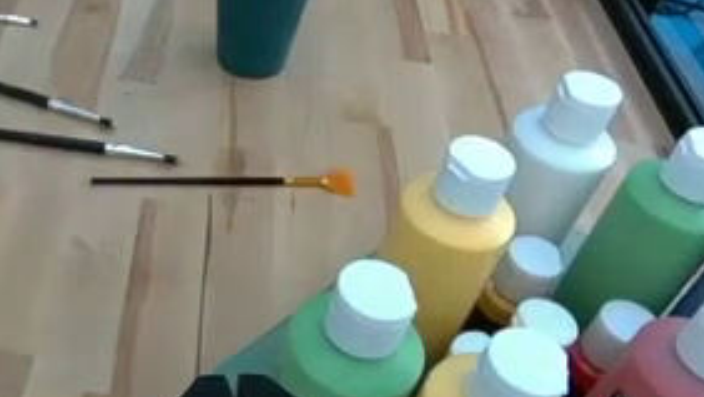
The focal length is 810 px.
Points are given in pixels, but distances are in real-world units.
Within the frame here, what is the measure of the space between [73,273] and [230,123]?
0.606 feet

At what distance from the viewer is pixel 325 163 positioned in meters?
0.586

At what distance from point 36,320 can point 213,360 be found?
0.332ft

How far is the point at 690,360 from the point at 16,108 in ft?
1.467

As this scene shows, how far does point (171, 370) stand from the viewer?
42.2 centimetres

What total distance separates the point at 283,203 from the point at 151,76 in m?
0.162

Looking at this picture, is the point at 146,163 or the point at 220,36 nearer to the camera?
the point at 146,163

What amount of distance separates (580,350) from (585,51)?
44.7 centimetres

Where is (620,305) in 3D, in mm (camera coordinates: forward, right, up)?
(392, 117, -49)

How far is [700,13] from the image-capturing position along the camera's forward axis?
117.12 inches

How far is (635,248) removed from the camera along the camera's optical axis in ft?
1.312

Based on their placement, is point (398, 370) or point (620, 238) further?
point (620, 238)

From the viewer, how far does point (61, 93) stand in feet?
1.889

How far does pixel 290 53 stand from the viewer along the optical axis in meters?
0.681

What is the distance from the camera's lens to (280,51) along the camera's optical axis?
62.9 centimetres

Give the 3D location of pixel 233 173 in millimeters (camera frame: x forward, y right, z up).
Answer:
(554, -82, 17)

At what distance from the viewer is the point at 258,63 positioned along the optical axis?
0.629 m

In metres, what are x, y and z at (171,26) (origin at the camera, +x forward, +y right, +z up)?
(0.673, -0.151, 0.143)

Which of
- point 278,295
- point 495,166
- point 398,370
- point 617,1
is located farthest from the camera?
point 617,1

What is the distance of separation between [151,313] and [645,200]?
9.96 inches

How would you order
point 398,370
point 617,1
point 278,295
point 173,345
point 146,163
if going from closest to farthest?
point 398,370
point 173,345
point 278,295
point 146,163
point 617,1

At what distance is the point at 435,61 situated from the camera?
2.358ft

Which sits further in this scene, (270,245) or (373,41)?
(373,41)
